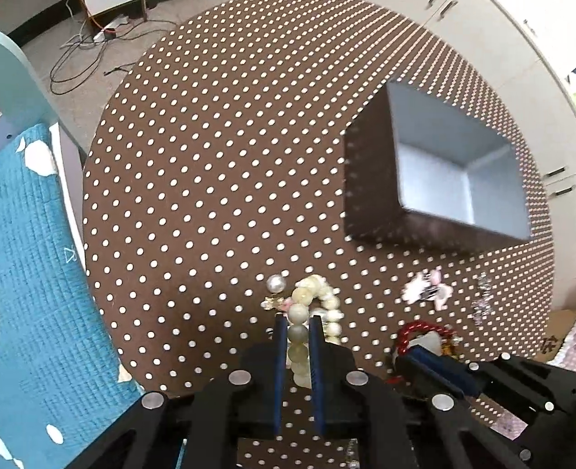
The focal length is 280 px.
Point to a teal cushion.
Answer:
(9, 289)

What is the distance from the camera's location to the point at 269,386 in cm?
7.4

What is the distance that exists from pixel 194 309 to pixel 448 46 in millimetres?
493

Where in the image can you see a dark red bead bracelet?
(421, 328)

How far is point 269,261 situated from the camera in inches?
7.12

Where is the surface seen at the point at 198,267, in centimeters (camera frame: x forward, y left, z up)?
(16.8, 5.6, -2.0)

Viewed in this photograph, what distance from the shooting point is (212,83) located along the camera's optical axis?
20.1 centimetres

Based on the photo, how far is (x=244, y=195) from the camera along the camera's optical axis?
0.18 meters

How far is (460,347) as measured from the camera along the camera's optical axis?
0.20 m

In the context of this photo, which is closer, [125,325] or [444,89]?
[125,325]

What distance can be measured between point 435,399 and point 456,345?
0.608 feet

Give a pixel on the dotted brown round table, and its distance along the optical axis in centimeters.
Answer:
(215,165), 18.5 centimeters

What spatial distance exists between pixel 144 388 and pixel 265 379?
0.386 ft

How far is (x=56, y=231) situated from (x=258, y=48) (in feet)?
1.47

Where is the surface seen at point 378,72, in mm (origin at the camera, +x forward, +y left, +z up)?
(248, -92, 171)

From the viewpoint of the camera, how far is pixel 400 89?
0.538ft

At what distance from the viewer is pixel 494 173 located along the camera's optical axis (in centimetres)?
20.8

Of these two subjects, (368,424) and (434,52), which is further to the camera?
(434,52)

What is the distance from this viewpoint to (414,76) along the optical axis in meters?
0.27

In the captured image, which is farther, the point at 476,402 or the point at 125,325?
the point at 476,402

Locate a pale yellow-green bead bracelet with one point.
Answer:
(313, 300)
